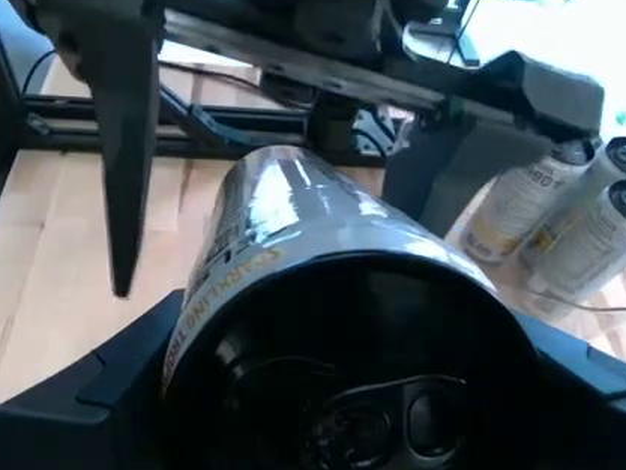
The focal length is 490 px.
What's the camera's distance to point (434,248)? Answer: 0.068 m
Tell me the distance between point (290,233) and point (143,87). Answer: 0.079 m
what is distance of point (143,87) to the camera Answer: 0.126 m
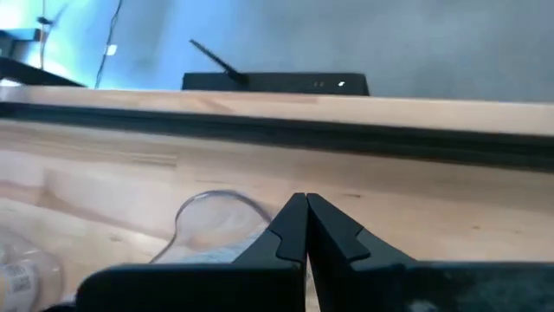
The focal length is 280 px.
What's the camera's distance to point (123,159)? Answer: 0.283 m
Tell me the distance between point (527,208) and point (37,92). Answer: 0.479 m
what is distance of point (422,281) to the camera Answer: 0.035 m
